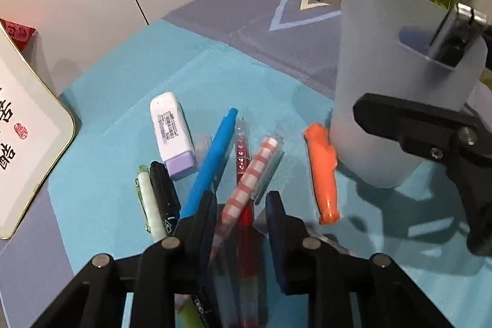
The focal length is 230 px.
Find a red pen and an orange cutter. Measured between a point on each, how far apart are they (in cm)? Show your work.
Red pen: at (248, 234), depth: about 12.2 cm
Orange cutter: at (322, 173), depth: about 13.3 cm
Offset across the image: about 5.5 cm
Depth offset = 13.3 - 12.2 = 1.1 cm
Total distance = sqrt(offset across the image^2 + depth offset^2) = sqrt(5.5^2 + 1.1^2) = 5.6 cm
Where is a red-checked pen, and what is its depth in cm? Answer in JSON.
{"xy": [250, 180], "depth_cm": 13.3}
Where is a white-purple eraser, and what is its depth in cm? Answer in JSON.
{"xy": [174, 135], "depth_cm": 16.4}
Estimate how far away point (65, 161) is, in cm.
19.8
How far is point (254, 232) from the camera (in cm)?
12.5
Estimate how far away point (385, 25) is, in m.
0.10
